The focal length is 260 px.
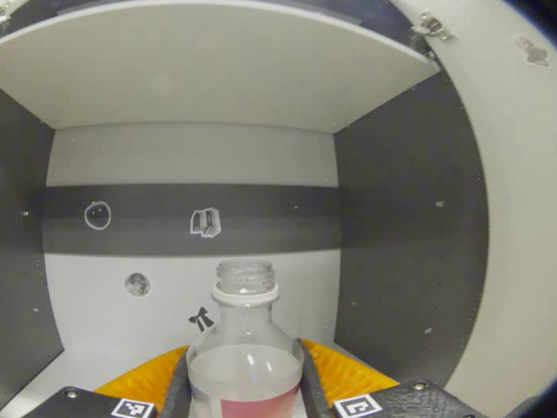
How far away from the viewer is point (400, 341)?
0.274 meters

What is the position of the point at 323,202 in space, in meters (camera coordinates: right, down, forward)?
(0.080, -0.013, 0.445)

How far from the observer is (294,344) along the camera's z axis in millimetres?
109

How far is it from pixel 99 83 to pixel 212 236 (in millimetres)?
295

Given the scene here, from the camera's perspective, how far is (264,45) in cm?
20.8

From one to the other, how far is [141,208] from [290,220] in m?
0.239

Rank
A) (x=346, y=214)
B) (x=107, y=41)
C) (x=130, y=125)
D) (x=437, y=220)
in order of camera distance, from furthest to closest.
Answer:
(x=346, y=214)
(x=130, y=125)
(x=437, y=220)
(x=107, y=41)

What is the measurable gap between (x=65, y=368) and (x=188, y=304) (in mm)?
258

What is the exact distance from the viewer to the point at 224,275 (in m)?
0.106

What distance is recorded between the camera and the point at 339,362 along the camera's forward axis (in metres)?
0.102

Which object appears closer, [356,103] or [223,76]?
[223,76]

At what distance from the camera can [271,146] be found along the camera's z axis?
0.426 metres

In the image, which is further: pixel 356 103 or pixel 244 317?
pixel 356 103

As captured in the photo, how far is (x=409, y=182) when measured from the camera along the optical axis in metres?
0.302

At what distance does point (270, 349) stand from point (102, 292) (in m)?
0.341

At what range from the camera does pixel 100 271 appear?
305mm

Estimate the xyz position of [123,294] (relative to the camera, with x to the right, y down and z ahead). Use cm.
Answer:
(-23.0, 14.9, 31.3)

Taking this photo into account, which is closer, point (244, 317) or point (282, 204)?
point (244, 317)

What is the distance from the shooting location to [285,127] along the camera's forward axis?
0.440 m

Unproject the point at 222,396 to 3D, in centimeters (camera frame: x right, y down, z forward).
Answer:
(-2.0, 9.3, 8.1)

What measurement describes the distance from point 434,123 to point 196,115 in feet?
1.109

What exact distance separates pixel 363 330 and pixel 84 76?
0.557 metres

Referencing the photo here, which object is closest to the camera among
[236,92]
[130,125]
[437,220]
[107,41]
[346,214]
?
[107,41]
